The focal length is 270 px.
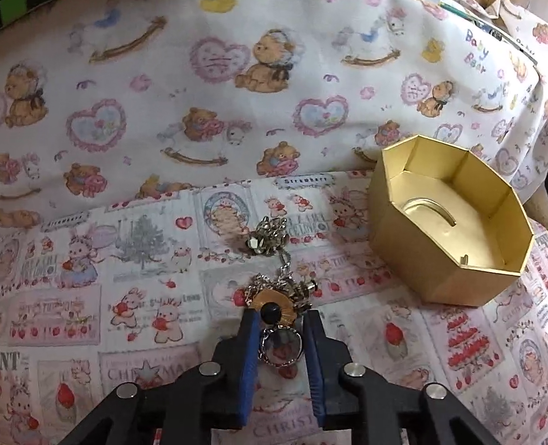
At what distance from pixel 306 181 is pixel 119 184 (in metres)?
0.127

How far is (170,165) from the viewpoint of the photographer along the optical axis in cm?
16.0

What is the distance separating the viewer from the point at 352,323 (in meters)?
0.129

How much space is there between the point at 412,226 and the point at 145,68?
15.5 cm

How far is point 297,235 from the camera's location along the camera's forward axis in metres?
0.162

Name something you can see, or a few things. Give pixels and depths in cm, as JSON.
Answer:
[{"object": "round silver-rimmed pendant", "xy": [280, 347], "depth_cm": 12.0}, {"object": "printed cloth", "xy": [57, 319], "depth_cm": 10.9}]

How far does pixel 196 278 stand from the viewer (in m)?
0.139

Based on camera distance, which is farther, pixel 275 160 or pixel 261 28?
pixel 275 160

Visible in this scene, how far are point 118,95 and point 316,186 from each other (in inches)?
5.47

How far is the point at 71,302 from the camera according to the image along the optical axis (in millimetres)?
118

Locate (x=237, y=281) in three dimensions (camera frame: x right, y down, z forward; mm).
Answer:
(-19, 31, 141)

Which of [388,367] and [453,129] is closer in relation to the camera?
[388,367]

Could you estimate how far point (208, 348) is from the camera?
0.117m

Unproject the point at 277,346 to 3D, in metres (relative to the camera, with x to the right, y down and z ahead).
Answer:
(0.002, 0.059, 0.121)

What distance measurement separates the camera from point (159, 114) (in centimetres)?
13.0

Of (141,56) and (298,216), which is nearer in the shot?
(141,56)

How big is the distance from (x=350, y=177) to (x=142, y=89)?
6.06 inches

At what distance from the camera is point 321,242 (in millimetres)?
160
